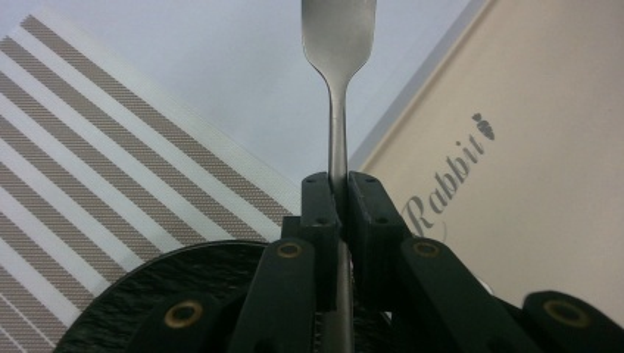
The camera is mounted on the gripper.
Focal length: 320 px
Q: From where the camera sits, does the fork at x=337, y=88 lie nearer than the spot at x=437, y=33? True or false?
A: true
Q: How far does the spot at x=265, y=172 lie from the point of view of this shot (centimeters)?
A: About 21 cm from the camera.
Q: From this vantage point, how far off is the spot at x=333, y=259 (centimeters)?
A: Roughly 8 cm from the viewpoint.
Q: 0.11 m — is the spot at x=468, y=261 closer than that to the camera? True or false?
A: false
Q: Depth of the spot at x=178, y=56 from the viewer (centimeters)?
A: Approximately 23 cm.
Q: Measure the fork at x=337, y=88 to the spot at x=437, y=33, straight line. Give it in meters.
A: Roughly 0.17 m.
